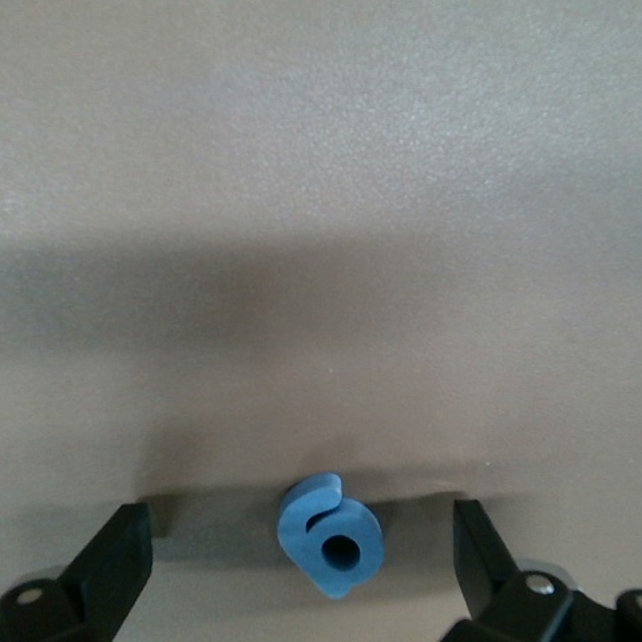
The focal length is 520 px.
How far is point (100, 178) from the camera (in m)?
0.125
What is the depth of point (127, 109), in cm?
12.2
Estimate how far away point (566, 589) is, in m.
0.102
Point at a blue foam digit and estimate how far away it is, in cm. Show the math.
Pixel: (331, 535)
Endpoints: (291, 491), (369, 578)
Apparent size = √((369 − 291)² + (578 − 491)²) = 117 px
Real size ≈ 3.3 cm
Depth = focal length × real size / apparent size = 520 × 3.3 / 117 = 14.7 cm
